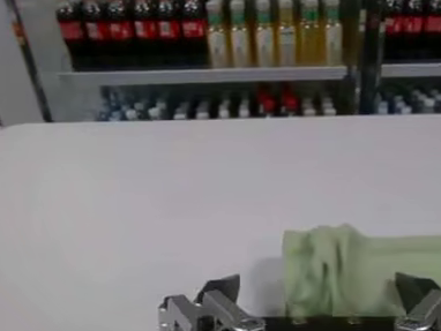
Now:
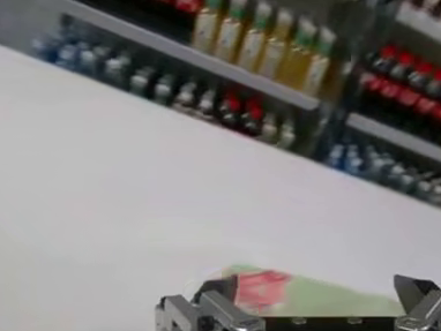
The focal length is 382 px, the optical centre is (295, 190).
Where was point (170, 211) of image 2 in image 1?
[228, 202]
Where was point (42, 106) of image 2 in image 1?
[98, 157]
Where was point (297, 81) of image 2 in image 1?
[318, 56]
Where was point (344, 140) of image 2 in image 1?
[387, 95]
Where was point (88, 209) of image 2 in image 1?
[158, 221]
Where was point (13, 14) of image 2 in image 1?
[63, 104]
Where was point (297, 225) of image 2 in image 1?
[351, 176]
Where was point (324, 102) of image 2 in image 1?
[352, 66]
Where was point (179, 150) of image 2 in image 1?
[222, 151]
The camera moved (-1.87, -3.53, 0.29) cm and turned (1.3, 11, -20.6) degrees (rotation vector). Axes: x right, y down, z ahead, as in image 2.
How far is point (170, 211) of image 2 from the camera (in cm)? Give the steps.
Match in image 1: (228, 202)
Lens distortion: small
With the camera's turn undone = (228, 202) rotated by (-1.3, -11, 20.6) degrees = (149, 172)
Parallax in y = 172 − 211 = -39 px
Pixels from centre = 172 − 190 = -18 px
Depth = (focal length × move down − pixels from centre × move ahead) / parallax = (382 × (-3.53) − (-18) × 0.29) / (-39) = (-1348.46 − (-5.22)) / (-39) = -1343.24 / (-39) = 34.4 cm
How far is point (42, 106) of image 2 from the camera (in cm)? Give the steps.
Match in image 1: (98, 157)
Lens distortion: small
With the camera's turn undone = (98, 157) rotated by (-1.3, -11, 20.6) degrees = (23, 73)
Parallax in y = 73 − 106 = -33 px
Pixels from centre = 73 − 190 = -117 px
Depth = (focal length × move down − pixels from centre × move ahead) / parallax = (382 × (-3.53) − (-117) × 0.29) / (-33) = (-1348.46 − (-33.93)) / (-33) = -1314.53 / (-33) = 39.8 cm
